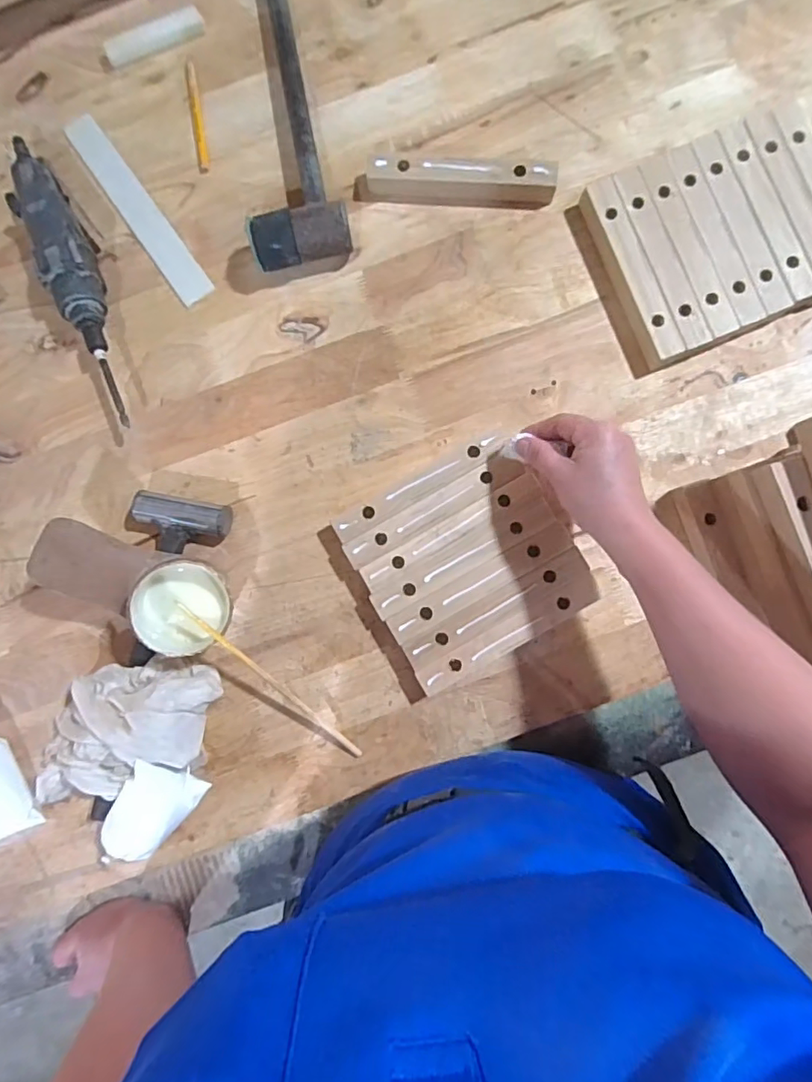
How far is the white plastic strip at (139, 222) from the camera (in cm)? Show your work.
Edges: (75, 119), (201, 300)
True span parallel to the image plane: about 22.2 cm
Span in the image = sqrt((201 - 75)^2 + (300 - 119)^2) = 221 px
Focal length: about 540 px
Distance = focal length * true span / span in the image = 540 * 22.2 / 221 = 54.2 cm
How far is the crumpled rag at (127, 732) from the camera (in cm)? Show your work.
Edges: (37, 802), (218, 673)
True span parallel to the image plane: about 19.7 cm
Span in the image = sqrt((218 - 37)^2 + (802 - 673)^2) = 222 px
Distance = focal length * true span / span in the image = 540 * 19.7 / 222 = 47.9 cm
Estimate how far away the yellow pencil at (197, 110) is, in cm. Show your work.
Edges: (188, 61), (205, 172)
True span parallel to the image plane: about 11.3 cm
Span in the image = sqrt((205 - 188)^2 + (172 - 61)^2) = 112 px
Distance = focal length * true span / span in the image = 540 * 11.3 / 112 = 54.5 cm
